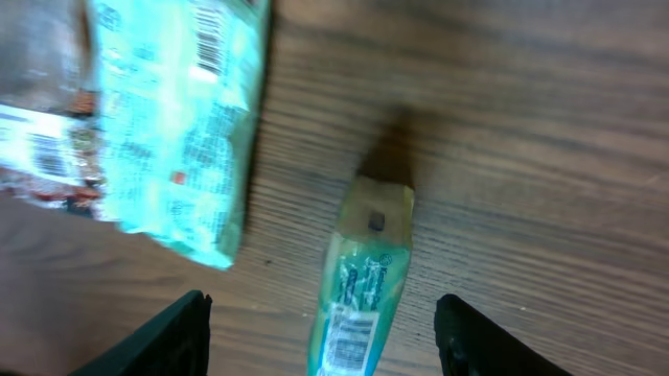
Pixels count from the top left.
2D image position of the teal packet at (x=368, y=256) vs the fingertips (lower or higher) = higher
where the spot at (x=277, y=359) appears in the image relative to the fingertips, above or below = below
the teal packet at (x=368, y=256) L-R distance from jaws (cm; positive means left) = -1.2
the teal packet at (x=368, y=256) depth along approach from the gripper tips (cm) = 1.5
